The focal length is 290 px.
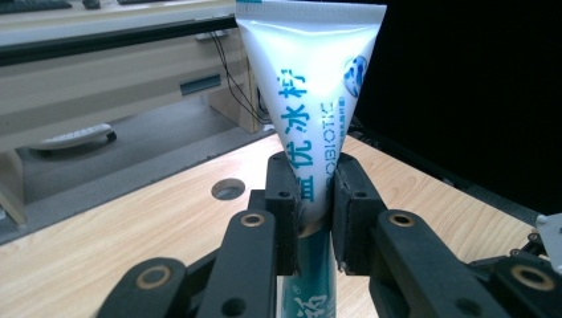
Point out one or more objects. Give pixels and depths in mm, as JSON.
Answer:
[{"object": "white-and-teal toothpaste tube", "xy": [308, 85], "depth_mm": 84}]

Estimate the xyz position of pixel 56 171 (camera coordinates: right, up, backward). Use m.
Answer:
(-1.197, -0.066, -1.517)

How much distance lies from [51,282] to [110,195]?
1.175 metres

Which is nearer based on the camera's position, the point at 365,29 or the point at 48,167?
the point at 365,29

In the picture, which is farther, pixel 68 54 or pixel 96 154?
pixel 96 154

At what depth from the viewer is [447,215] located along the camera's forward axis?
0.363 meters

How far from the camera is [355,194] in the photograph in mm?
79

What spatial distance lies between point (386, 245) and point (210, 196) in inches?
14.51

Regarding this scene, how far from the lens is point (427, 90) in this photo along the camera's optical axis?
89.4 cm

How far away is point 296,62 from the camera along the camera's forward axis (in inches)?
3.25

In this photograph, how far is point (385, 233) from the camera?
0.223ft

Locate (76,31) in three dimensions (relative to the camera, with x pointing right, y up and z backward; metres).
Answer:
(-0.713, 0.445, -0.991)

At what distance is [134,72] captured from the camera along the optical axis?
1.237 meters

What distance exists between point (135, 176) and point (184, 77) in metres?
0.562

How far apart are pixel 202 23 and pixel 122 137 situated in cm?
112.7

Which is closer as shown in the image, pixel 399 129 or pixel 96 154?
pixel 399 129

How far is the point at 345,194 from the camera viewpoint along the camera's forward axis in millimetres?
81

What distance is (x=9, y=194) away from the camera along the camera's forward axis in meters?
1.196
